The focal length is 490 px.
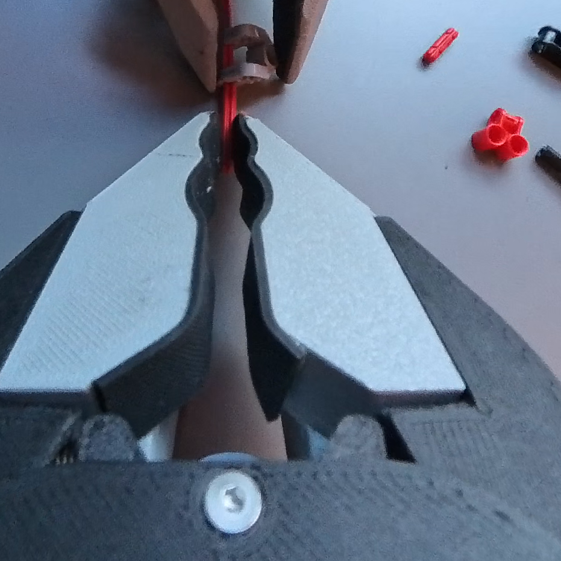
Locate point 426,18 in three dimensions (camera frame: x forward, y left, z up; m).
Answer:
(0.162, -0.052, 0.095)

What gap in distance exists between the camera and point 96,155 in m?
0.136

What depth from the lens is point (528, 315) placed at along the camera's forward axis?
0.171m

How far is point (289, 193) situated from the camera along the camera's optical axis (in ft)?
0.330

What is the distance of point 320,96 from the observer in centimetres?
15.3

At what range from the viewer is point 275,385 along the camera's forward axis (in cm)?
8.0

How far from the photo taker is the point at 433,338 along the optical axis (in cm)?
7.8

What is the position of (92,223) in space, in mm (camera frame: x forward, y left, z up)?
(90, 36, 12)

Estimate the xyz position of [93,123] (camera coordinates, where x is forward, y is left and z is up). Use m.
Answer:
(0.136, 0.057, 0.048)

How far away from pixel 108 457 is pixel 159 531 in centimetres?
1.2

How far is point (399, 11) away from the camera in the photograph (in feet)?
0.524

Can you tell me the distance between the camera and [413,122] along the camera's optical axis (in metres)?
0.161

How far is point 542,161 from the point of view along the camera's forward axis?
0.566 feet
